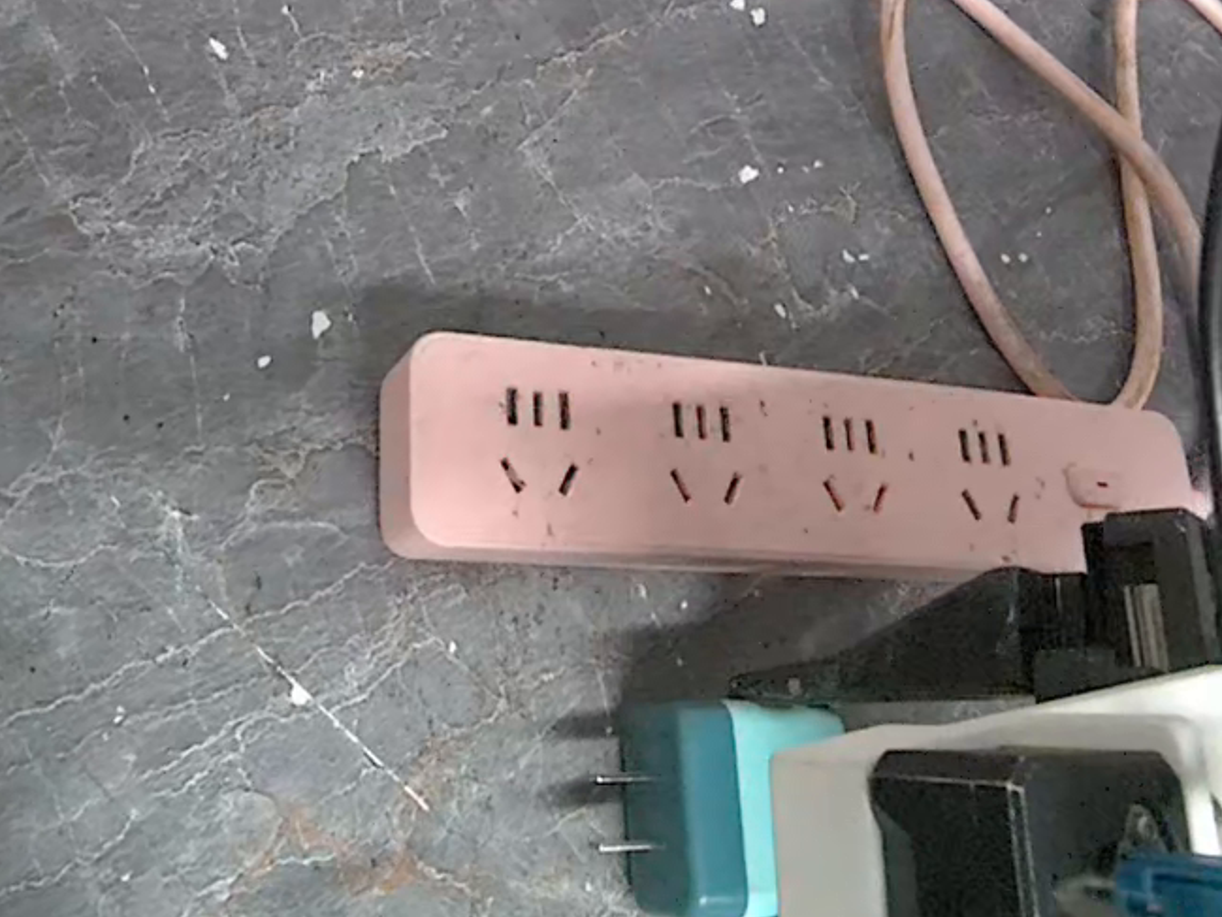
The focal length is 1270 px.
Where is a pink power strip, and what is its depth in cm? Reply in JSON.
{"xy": [560, 454], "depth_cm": 27.7}
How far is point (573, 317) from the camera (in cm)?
32.3
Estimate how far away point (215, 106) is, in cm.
30.4
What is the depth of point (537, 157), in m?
0.335
